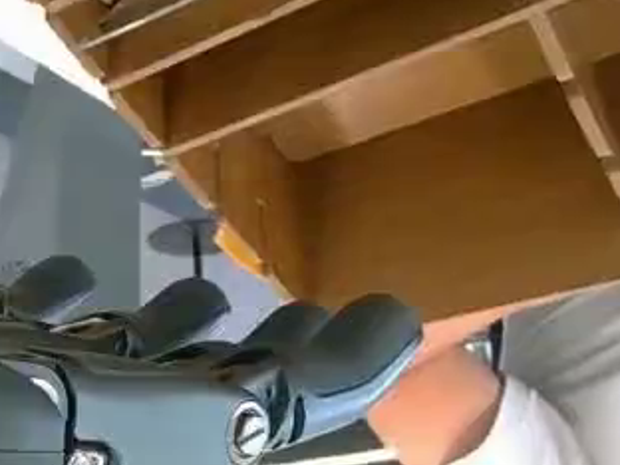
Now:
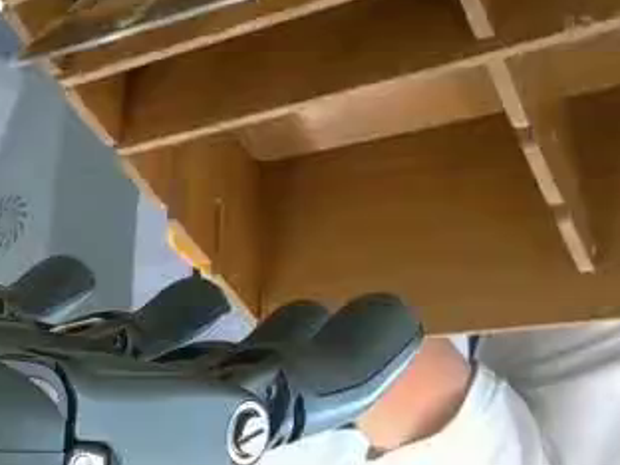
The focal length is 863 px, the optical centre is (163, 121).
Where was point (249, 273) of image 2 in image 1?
[295, 273]
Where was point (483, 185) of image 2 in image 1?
[523, 156]
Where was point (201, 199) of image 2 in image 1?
[245, 199]
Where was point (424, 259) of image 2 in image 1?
[473, 235]
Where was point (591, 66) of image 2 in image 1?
[615, 27]
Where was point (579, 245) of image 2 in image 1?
out of view
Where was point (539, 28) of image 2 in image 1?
out of view
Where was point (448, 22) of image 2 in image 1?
out of view
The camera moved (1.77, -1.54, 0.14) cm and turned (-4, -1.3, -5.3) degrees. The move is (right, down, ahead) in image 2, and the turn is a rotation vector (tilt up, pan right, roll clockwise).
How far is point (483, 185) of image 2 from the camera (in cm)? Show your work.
In image 1: (523, 156)
Lens distortion: small
Corrected for the turn = (523, 156) rotated by (4, 1.3, 5.3) degrees = (543, 130)
Shift in x = 543 − 483 = 60 px
Pixels from centre = 543 − 163 = 380 px
Depth = (focal length × move right − pixels from centre × move ahead) ÷ shift = (863 × 1.77 − 380 × 0.14) ÷ 60 = (1527.51 − 53.2) ÷ 60 = 1474.31 ÷ 60 = 24.6 cm
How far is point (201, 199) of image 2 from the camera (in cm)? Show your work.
In image 1: (245, 199)
Lens distortion: small
Corrected for the turn = (245, 199) rotated by (4, 1.3, 5.3) degrees = (260, 147)
Shift in x = 260 − 201 = 59 px
Pixels from centre = 260 − 163 = 97 px
Depth = (focal length × move right − pixels from centre × move ahead) ÷ shift = (863 × 1.77 − 97 × 0.14) ÷ 59 = (1527.51 − 13.58) ÷ 59 = 1513.93 ÷ 59 = 25.7 cm
